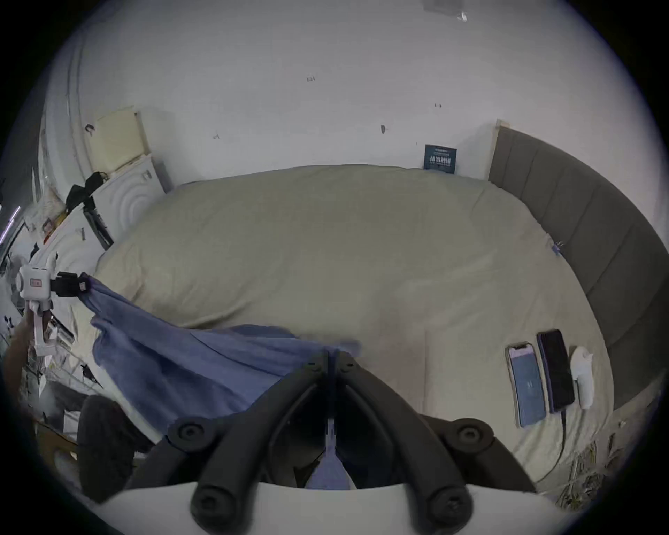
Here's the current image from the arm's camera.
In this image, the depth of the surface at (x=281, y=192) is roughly 69cm.
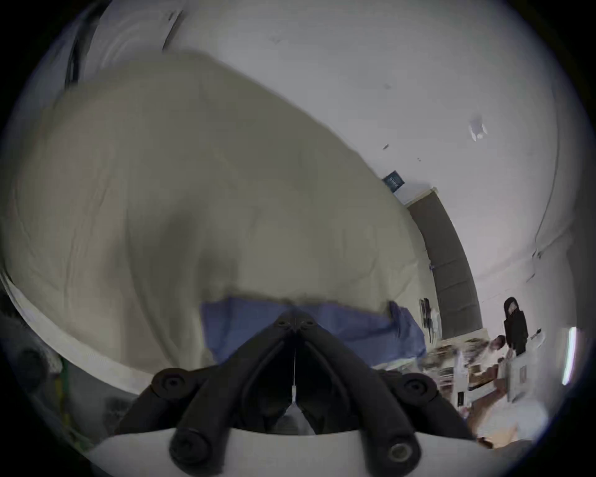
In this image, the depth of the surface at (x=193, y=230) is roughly 21cm.
